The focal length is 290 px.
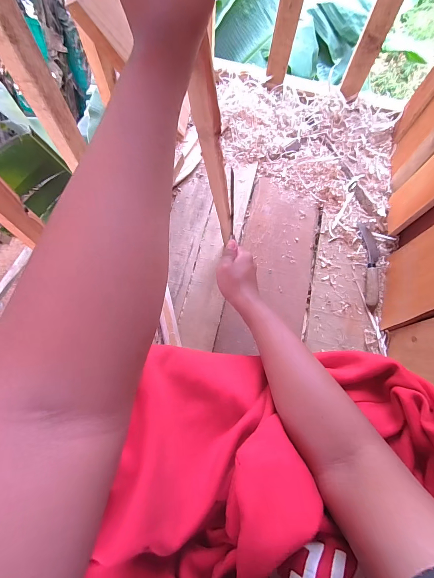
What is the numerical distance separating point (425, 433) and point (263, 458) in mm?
186

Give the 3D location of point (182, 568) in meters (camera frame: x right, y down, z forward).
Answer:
(-0.039, 0.318, 0.334)

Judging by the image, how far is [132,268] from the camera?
179 mm

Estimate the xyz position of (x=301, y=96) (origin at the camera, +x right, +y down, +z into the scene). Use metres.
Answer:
(0.231, -0.527, 0.806)

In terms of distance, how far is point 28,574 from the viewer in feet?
0.392

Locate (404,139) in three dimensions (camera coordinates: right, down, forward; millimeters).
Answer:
(469, -373, 735)

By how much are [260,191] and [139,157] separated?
603 millimetres

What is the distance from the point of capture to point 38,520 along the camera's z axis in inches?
5.00

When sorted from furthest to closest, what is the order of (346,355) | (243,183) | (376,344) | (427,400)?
(243,183), (376,344), (346,355), (427,400)

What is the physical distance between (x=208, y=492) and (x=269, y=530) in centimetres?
8.8

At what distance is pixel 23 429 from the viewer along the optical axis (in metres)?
0.141

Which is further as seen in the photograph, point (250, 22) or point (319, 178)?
point (250, 22)

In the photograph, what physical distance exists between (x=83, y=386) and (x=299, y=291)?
0.561m

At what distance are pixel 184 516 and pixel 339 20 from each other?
1.989 meters

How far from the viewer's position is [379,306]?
639 millimetres

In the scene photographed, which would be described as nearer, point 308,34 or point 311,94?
point 311,94

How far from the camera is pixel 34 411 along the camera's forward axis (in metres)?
0.147

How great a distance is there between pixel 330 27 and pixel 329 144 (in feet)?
3.759

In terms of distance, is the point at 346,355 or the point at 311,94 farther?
the point at 311,94

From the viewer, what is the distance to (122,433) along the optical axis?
18.2cm

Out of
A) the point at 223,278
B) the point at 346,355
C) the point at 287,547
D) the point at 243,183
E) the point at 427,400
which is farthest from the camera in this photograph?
the point at 243,183

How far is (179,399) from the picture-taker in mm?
381

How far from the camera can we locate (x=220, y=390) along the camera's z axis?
40.5 centimetres
